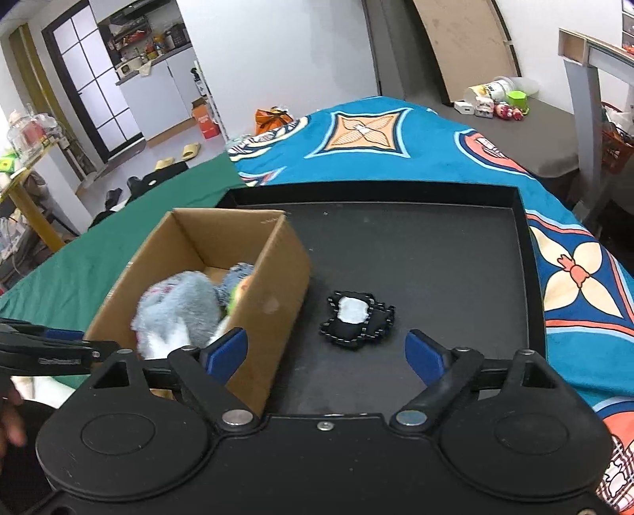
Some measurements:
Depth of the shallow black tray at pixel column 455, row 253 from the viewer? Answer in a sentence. The camera sees the shallow black tray at pixel column 455, row 253 at a depth of 298mm.
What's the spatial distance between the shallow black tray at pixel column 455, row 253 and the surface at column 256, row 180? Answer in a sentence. The real-world distance between the shallow black tray at pixel column 455, row 253 and the surface at column 256, row 180 is approximately 363mm.
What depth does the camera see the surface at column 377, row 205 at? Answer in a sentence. The range from the camera to the surface at column 377, row 205 is 374mm.
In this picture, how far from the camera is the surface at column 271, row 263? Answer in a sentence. The image puts the surface at column 271, row 263 at a depth of 227mm.
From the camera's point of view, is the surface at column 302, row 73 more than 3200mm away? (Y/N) N
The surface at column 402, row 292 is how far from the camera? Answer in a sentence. The scene depth at the surface at column 402, row 292 is 286mm.
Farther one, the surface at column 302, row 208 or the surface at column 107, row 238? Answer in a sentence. Between the surface at column 302, row 208 and the surface at column 107, row 238, the greater distance from the camera belongs to the surface at column 107, row 238.
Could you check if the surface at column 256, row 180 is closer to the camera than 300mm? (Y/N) N
